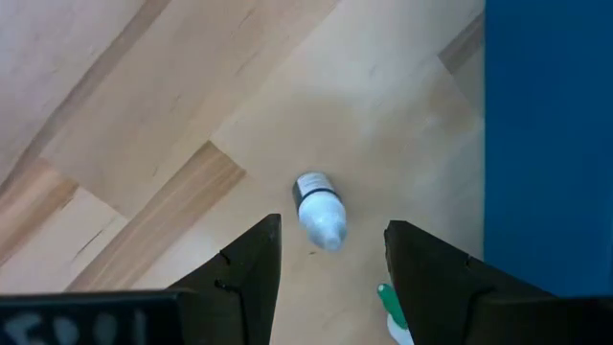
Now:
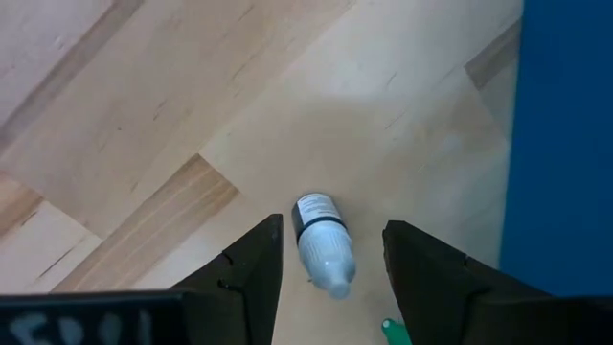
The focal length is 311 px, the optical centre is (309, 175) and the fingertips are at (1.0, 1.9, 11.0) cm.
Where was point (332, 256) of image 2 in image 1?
[327, 218]
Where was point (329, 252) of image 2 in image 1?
[324, 215]
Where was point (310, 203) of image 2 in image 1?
[308, 180]
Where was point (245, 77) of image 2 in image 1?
[247, 72]
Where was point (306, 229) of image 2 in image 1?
[304, 199]
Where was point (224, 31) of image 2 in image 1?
[229, 33]
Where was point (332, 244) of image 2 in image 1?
[326, 209]
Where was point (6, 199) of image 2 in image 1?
[48, 187]
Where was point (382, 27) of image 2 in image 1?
[363, 25]
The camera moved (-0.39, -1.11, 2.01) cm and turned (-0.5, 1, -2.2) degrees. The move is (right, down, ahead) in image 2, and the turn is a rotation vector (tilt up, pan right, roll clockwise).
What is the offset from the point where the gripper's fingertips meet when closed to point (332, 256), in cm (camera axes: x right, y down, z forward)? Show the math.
Match in image 1: (327, 218)
Lens distortion: small
Without the rotation = (327, 218) rotated by (0.5, -1, 2.2) degrees = (320, 216)
Shift in y = 216 - 256 = -40 px
Pixels from centre = 216 - 175 = 41 px
Depth = (focal length · move down - pixels from centre · move ahead) / shift = (311 · (-1.11) - 41 · 2.01) / (-40) = (-345.21 - 82.41) / (-40) = -427.62 / (-40) = 10.7 cm
Right of the camera = (x - centre x) · depth / focal length = (332 - 309) · 10.7 / 311 = 0.8 cm
Down from the camera = (y - centre y) · depth / focal length = (256 - 175) · 10.7 / 311 = 2.8 cm
From the fingertips = (right, down, depth) - fingertips = (0.8, 2.8, 10.7) - (1.0, 1.9, 11.0) = (-0.2, 0.9, -0.3) cm
Between the fingers? yes
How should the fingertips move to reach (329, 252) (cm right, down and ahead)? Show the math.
Match in image 1: (324, 215)
Lens distortion: small
Without the rotation = (324, 215) rotated by (0.5, -1, 2.2) degrees = (317, 213)
Shift in y = 213 - 252 = -39 px
Pixels from centre = 213 - 175 = 38 px
Depth = (focal length · move down - pixels from centre · move ahead) / shift = (311 · (-1.11) - 38 · 2.01) / (-39) = (-345.21 - 76.38) / (-39) = -421.59 / (-39) = 10.8 cm
Right of the camera = (x - centre x) · depth / focal length = (329 - 309) · 10.8 / 311 = 0.7 cm
Down from the camera = (y - centre y) · depth / focal length = (252 - 175) · 10.8 / 311 = 2.7 cm
From the fingertips = (right, down, depth) - fingertips = (0.7, 2.7, 10.8) - (1.0, 1.9, 11.0) = (-0.3, 0.8, -0.2) cm
Between the fingers? yes
